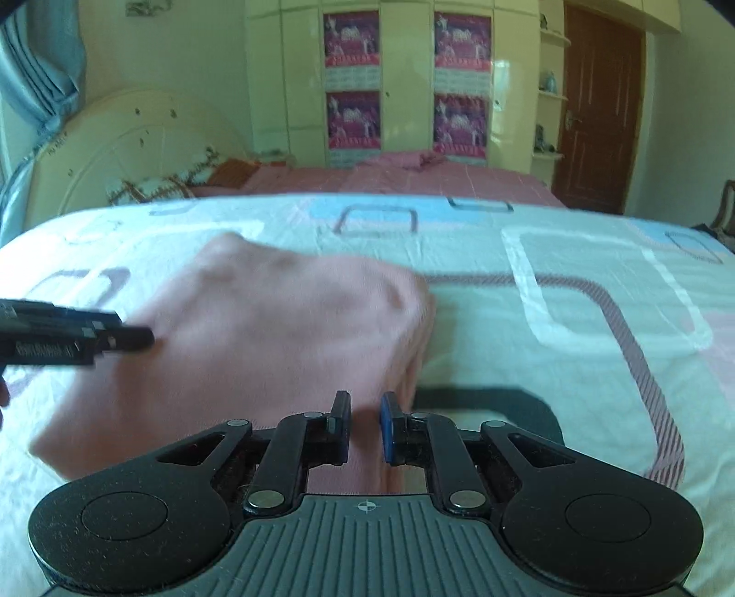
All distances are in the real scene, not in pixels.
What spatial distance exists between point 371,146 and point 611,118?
216.2 cm

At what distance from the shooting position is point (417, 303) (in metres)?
0.255

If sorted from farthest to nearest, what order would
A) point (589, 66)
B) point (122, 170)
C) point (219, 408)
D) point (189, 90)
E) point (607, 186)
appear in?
point (607, 186)
point (589, 66)
point (189, 90)
point (122, 170)
point (219, 408)

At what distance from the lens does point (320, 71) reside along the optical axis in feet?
6.328

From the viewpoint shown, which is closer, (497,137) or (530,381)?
(530,381)

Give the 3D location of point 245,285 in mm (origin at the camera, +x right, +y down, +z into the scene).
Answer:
(-91, -24, 243)

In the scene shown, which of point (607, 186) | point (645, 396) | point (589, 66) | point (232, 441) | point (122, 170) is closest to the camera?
point (232, 441)

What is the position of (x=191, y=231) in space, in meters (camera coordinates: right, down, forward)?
(-0.268, -0.131, 0.460)

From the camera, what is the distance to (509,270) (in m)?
0.337

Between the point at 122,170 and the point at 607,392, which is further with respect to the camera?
the point at 122,170

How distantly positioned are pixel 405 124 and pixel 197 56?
1467 mm

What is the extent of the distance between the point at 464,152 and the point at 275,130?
4.589 feet

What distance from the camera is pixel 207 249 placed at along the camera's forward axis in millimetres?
293

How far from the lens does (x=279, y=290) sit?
0.242 m

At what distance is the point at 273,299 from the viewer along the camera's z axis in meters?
0.233

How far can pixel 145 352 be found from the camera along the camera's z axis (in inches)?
7.45

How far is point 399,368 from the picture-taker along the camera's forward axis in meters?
0.184

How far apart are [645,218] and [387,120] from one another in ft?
7.836

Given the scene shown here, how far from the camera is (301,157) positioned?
92.44 inches

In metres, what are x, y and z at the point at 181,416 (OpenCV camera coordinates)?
(-0.103, 0.055, 0.164)

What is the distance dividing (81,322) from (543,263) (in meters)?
0.444

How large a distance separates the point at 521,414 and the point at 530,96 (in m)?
2.474

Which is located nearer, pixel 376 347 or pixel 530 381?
pixel 376 347
